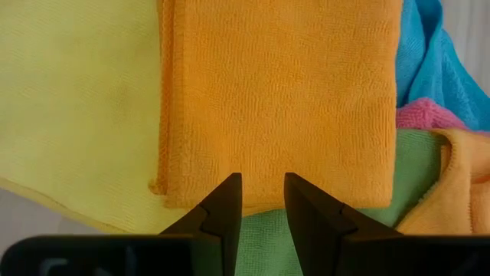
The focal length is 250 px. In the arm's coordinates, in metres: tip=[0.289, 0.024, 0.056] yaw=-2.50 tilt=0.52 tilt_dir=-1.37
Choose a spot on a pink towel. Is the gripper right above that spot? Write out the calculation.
Pink towel: at (423, 115)
Spot straight below the gripper: (244, 178)
Gap right in the picture: about 0.126 m
Gap up in the picture: about 0.043 m
Picture right, in the arm's axes = (cos(yaw), sin(yaw)) = (cos(-2.50), sin(-2.50)) = (-0.801, -0.598)
Picture up, in the arm's axes = (-sin(yaw), cos(yaw)) = (0.598, -0.801)
Move = gap right * picture right + gap up * picture up = 0.126 * (-0.801, -0.598) + 0.043 * (0.598, -0.801) = (-0.075, -0.110) m
Target = tip + move = (0.289, 0.024) + (-0.075, -0.110) = (0.214, -0.086) m
Length of the move = sqrt((-0.075)^2 + (-0.110)^2) = 0.133 m
Lined up (within 0.02 m)? 0.133 >= 0.02, so no
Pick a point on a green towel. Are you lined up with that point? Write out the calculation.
Green towel: at (268, 257)
Spot straight below the gripper: (244, 178)
Gap right in the picture: about 0.022 m
Gap up in the picture: about -0.055 m
Picture right, in the arm's axes = (cos(yaw), sin(yaw)) = (cos(-2.50), sin(-2.50)) = (-0.801, -0.598)
Picture up, in the arm's axes = (-sin(yaw), cos(yaw)) = (0.598, -0.801)
Move = gap right * picture right + gap up * picture up = 0.022 * (-0.801, -0.598) + (-0.055) * (0.598, -0.801) = (-0.051, 0.031) m
Target = tip + move = (0.289, 0.024) + (-0.051, 0.031) = (0.238, 0.055) m
Length of the move = sqrt((-0.051)^2 + 0.031^2) = 0.060 m
Lined up (within 0.02 m)? 0.060 >= 0.02, so no
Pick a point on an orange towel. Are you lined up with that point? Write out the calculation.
Orange towel: at (452, 213)
Spot straight below the gripper: (244, 178)
Gap right in the picture: about 0.141 m
Gap up in the picture: about -0.024 m
Picture right, in the arm's axes = (cos(yaw), sin(yaw)) = (cos(-2.50), sin(-2.50)) = (-0.801, -0.598)
Picture up, in the arm's axes = (-sin(yaw), cos(yaw)) = (0.598, -0.801)
Move = gap right * picture right + gap up * picture up = 0.141 * (-0.801, -0.598) + (-0.024) * (0.598, -0.801) = (-0.127, -0.065) m
Target = tip + move = (0.289, 0.024) + (-0.127, -0.065) = (0.162, -0.041) m
Length of the move = sqrt((-0.127)^2 + (-0.065)^2) = 0.143 m
Lined up (within 0.02 m)? 0.143 >= 0.02, so no
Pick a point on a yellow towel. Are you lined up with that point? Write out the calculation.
Yellow towel: at (278, 91)
Spot straight below the gripper: (244, 178)
Gap right in the picture: about 0.018 m
Gap up in the picture: about 0.053 m
Picture right, in the arm's axes = (cos(yaw), sin(yaw)) = (cos(-2.50), sin(-2.50)) = (-0.801, -0.598)
Picture up, in the arm's axes = (-sin(yaw), cos(yaw)) = (0.598, -0.801)
Move = gap right * picture right + gap up * picture up = 0.018 * (-0.801, -0.598) + 0.053 * (0.598, -0.801) = (0.017, -0.053) m
Target = tip + move = (0.289, 0.024) + (0.017, -0.053) = (0.306, -0.029) m
Length of the move = sqrt(0.017^2 + (-0.053)^2) = 0.056 m
Lined up (within 0.02 m)? 0.056 >= 0.02, so no
